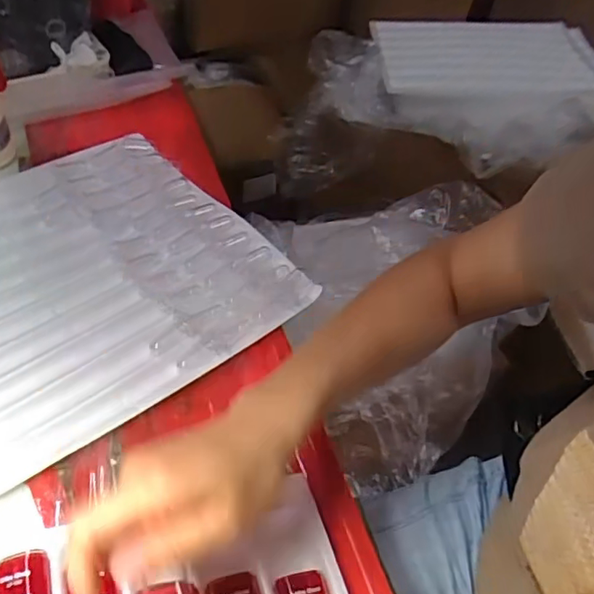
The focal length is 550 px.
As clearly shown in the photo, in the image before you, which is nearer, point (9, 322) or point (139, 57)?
point (9, 322)

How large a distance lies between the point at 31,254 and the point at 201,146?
0.807 feet

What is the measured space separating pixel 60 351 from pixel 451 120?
87.0 cm

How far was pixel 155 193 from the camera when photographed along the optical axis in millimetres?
559

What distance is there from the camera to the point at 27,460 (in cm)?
36.2

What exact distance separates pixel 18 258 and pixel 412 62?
35.54 inches

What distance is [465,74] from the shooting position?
114.3cm

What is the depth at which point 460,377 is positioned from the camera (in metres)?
0.872

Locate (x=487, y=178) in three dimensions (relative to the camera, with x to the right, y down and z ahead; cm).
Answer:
(31.7, -19.5, 100.2)

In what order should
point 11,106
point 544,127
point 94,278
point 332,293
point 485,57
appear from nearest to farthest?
point 94,278, point 11,106, point 332,293, point 544,127, point 485,57

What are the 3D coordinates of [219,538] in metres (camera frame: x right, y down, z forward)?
(-0.036, 0.112, 0.245)

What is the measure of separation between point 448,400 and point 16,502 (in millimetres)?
664

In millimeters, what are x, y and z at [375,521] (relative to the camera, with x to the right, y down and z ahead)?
(62, 183, 443)

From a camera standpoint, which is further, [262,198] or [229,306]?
[262,198]

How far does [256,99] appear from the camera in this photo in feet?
4.036

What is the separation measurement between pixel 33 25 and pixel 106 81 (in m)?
0.092

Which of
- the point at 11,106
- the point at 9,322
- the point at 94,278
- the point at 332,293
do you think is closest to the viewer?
the point at 9,322

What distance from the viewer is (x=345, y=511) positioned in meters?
0.397

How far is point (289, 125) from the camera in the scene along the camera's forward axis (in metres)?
1.252

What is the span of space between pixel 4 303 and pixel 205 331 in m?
0.176

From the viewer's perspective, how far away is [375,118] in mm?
1079

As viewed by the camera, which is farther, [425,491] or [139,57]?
[139,57]

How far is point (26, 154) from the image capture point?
610mm
